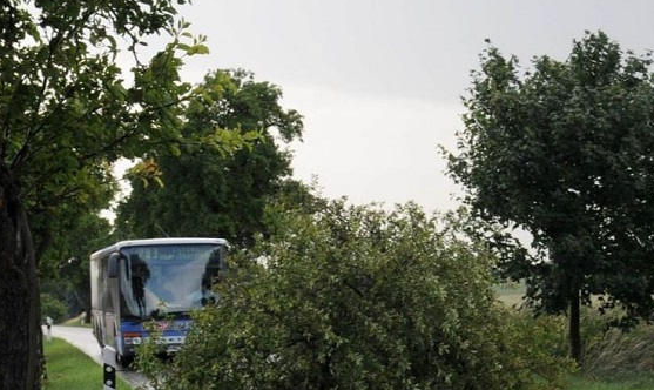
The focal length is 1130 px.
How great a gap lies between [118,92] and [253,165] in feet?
155

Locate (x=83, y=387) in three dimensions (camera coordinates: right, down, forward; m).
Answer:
(-4.99, 3.94, 23.22)

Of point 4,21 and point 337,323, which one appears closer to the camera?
point 4,21

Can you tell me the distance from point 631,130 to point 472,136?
342 centimetres

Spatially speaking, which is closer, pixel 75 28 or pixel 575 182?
pixel 75 28

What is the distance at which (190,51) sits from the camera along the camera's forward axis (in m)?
7.18

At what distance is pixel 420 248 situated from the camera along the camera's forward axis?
14158 millimetres

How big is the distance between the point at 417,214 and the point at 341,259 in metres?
1.41

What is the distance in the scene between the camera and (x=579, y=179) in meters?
21.0

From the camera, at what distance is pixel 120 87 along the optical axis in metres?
6.60

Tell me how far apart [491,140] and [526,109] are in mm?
918

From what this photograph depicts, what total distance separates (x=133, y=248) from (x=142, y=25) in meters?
20.2

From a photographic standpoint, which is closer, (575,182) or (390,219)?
(390,219)

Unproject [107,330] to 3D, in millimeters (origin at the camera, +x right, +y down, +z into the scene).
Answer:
(-5949, 3676, 30675)

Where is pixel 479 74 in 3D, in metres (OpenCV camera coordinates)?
(3.16, -2.49, 23.40)

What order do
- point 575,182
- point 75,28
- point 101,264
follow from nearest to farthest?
point 75,28
point 575,182
point 101,264

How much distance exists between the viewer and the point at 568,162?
69.7 ft

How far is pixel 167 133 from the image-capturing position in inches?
277

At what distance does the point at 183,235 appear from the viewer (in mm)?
51570

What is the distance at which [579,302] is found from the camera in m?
22.6

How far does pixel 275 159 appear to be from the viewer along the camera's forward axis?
181 feet

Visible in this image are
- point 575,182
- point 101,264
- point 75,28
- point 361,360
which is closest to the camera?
point 75,28

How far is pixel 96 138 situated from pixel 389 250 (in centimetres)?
748
